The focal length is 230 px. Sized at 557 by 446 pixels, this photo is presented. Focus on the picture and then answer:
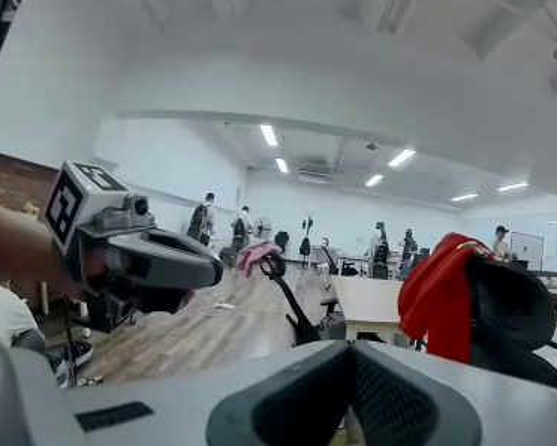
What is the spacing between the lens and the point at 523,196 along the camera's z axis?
344.9 centimetres

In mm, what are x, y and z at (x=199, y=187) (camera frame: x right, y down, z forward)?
(-1625, -711, 4802)

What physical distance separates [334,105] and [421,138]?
3.102 feet

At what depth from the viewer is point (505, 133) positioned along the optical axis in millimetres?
1752

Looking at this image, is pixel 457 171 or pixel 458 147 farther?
pixel 457 171

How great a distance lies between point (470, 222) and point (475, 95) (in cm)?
429.1

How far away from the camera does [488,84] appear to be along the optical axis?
1.695 m

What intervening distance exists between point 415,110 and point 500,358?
2.398 metres

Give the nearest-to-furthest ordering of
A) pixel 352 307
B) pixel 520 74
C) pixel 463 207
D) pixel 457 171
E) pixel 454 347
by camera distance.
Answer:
1. pixel 454 347
2. pixel 352 307
3. pixel 520 74
4. pixel 457 171
5. pixel 463 207

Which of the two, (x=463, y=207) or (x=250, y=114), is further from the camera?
(x=463, y=207)

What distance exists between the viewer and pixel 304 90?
204.6 cm

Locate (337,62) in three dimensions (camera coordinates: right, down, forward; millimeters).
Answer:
(497, -1653, 1987)

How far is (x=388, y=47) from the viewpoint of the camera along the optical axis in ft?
6.166

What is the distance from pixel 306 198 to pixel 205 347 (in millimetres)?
4224

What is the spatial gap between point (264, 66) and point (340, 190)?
3.913 meters

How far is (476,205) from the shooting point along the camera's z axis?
462.1 centimetres

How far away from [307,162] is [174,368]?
4.845 meters

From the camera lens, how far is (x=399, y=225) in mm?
5217

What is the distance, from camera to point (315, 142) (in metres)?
4.839

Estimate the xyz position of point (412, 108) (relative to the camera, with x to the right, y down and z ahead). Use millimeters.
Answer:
(1292, -1216, 1888)

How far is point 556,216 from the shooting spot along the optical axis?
272.7 centimetres

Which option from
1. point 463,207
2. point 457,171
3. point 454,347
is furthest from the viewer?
point 463,207

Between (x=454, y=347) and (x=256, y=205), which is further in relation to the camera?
(x=256, y=205)
